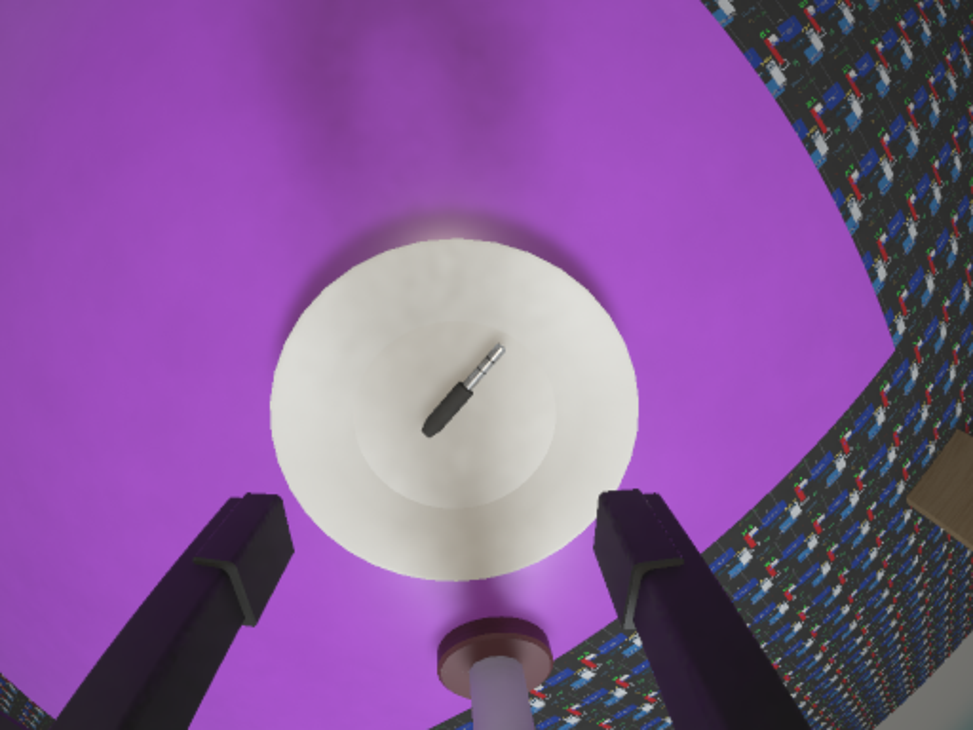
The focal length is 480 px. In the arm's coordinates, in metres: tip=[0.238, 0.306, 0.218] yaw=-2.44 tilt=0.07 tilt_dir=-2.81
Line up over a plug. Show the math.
Plug: at (460, 394)
Spot straight below the gripper: (439, 355)
Offset right in the picture ≈ 0.011 m
Offset up in the picture ≈ -0.020 m
Picture right, in the arm's axes = (cos(yaw), sin(yaw)) = (cos(-2.44), sin(-2.44)) = (-0.764, -0.645)
Picture up, in the arm's axes = (-sin(yaw), cos(yaw)) = (0.645, -0.764)
Move = offset right × picture right + offset up × picture up = 0.011 × (-0.764, -0.645) + (-0.020) × (0.645, -0.764) = (-0.021, 0.008) m
Goal = tip + move = (0.238, 0.306) + (-0.021, 0.008) = (0.217, 0.314) m
Distance to move = √((-0.021)² + 0.008²) = 0.022 m
Lined up already (within 0.02 m)? 0.022 ≥ 0.02, so no
